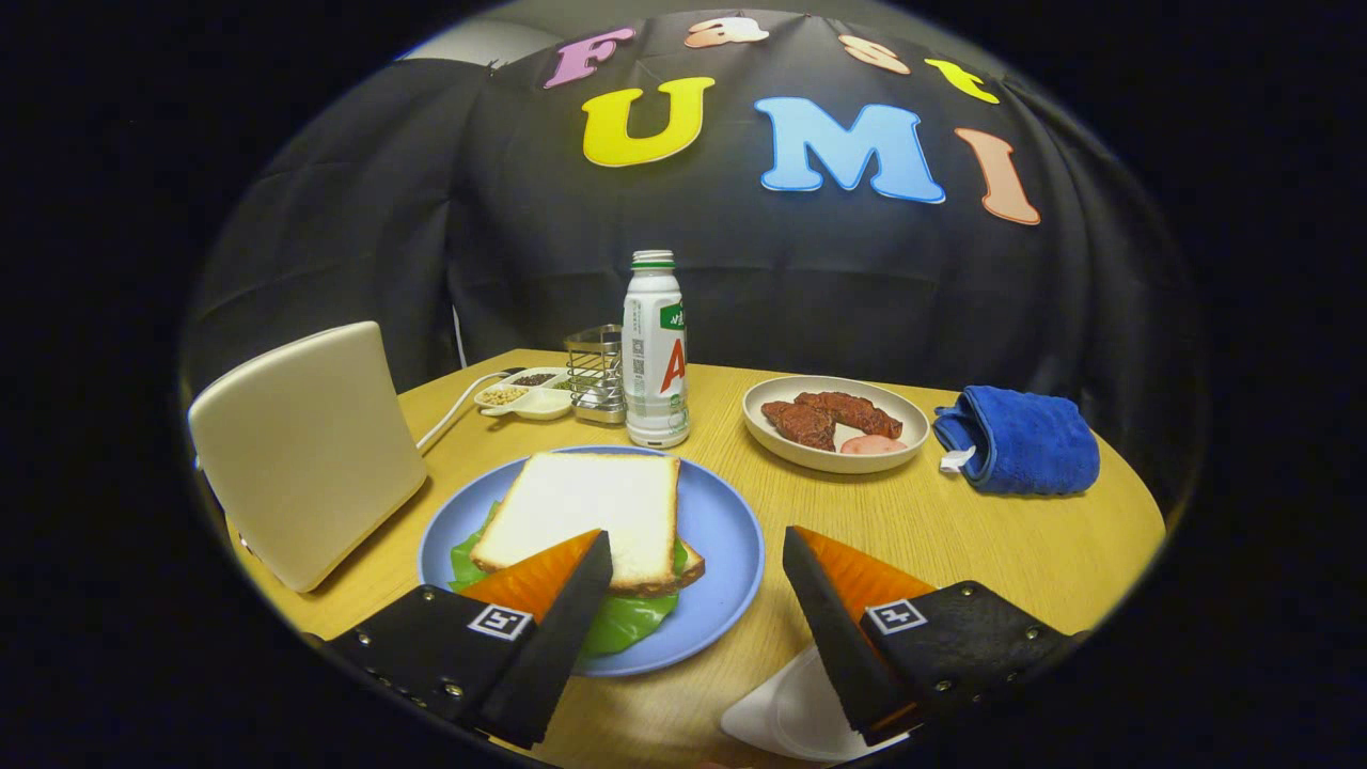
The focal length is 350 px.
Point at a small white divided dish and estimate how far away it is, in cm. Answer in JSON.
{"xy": [529, 393], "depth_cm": 41.9}
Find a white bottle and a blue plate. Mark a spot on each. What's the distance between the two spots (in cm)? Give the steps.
White bottle: pixel (656, 352), depth ≈ 29.9 cm
Blue plate: pixel (727, 534), depth ≈ 20.7 cm
Difference across the image ≈ 15.4 cm
Depth difference = 29.9 − 20.7 = 9.2 cm
Total distance = √(difference across the image² + depth difference²) = √(15.4² + 9.2²) = 17.9 cm
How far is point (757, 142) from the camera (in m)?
0.489
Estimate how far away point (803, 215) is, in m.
0.522
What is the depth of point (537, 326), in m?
0.759
